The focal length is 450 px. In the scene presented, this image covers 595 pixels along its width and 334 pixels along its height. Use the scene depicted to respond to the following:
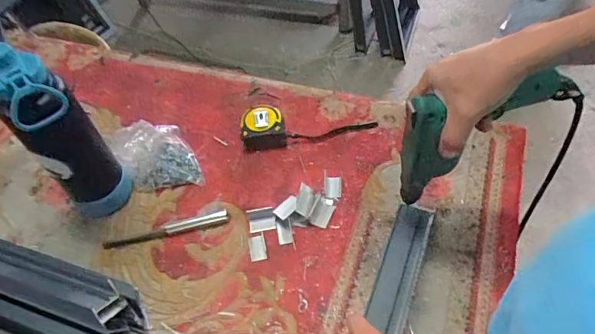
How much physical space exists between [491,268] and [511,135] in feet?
0.855

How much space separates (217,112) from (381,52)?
152.1 centimetres

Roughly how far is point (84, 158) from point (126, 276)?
0.596 feet

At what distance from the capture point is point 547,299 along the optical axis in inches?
14.52

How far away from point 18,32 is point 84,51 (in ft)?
0.647

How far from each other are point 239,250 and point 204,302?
0.293 feet

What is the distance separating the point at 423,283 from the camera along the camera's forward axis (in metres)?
0.594

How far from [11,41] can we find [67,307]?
0.757 metres

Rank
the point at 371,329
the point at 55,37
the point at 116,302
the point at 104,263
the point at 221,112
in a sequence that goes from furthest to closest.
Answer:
1. the point at 55,37
2. the point at 221,112
3. the point at 104,263
4. the point at 116,302
5. the point at 371,329

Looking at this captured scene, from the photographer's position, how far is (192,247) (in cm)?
67.5

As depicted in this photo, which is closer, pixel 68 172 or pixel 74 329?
pixel 74 329

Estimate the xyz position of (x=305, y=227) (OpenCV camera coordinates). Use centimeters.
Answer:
(1.2, 9.1, 67.7)

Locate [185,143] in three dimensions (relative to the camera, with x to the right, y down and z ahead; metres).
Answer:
(-0.194, -0.040, 0.771)

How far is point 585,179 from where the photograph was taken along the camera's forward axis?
1.646 m

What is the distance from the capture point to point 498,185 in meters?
0.690

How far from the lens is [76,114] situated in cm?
59.2

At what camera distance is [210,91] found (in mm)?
847

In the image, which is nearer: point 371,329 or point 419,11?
point 371,329

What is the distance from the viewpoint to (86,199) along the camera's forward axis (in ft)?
2.259

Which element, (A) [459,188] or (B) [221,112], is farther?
(B) [221,112]

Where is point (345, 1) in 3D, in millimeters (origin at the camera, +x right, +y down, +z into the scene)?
(222, -764, 2059)

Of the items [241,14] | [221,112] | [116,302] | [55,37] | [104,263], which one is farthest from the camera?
[241,14]

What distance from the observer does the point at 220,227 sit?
27.11 inches
